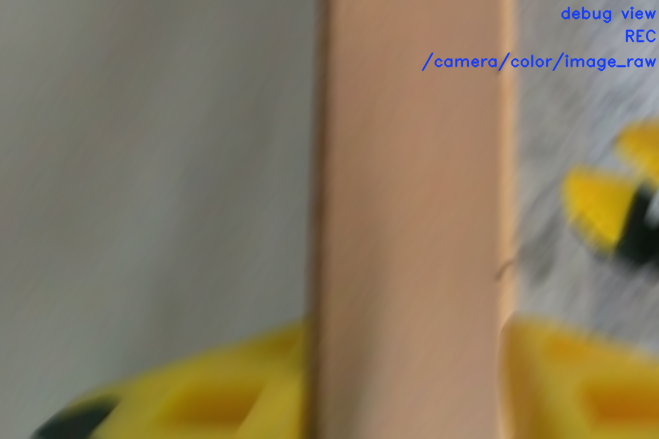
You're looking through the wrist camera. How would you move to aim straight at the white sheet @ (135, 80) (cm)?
7.8 left; 2.0 up
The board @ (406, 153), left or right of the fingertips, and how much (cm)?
0.3 left
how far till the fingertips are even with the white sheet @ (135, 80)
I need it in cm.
7.5
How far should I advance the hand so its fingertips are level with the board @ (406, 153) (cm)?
4.7
